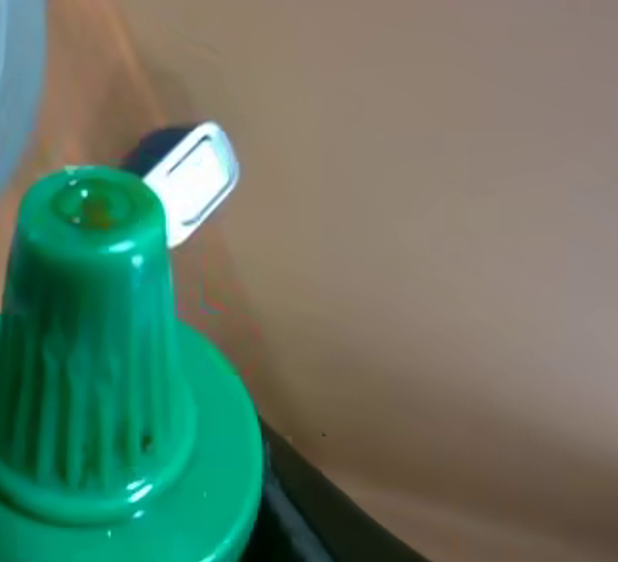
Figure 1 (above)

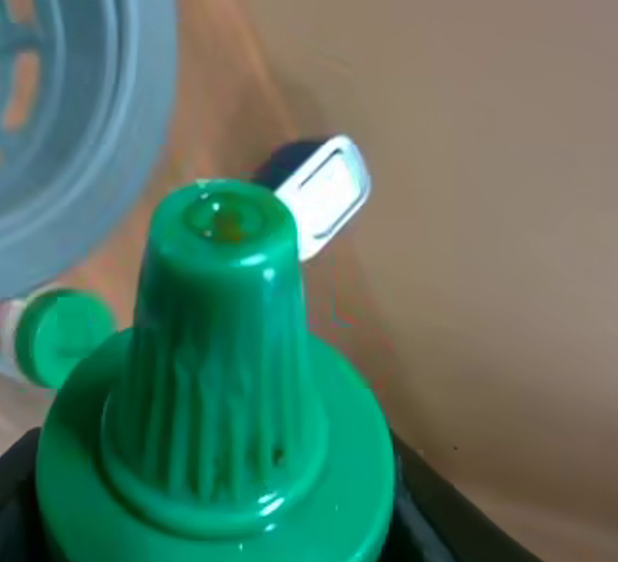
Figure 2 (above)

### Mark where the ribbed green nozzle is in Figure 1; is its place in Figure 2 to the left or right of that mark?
right

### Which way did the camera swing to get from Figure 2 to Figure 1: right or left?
right

